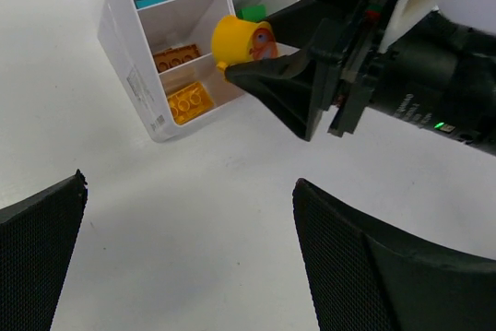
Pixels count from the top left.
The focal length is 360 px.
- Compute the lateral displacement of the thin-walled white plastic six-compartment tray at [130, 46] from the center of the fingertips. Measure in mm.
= left: 61
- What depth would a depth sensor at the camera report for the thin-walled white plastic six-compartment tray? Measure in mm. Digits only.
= 326
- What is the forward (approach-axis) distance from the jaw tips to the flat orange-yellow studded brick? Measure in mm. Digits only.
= 203
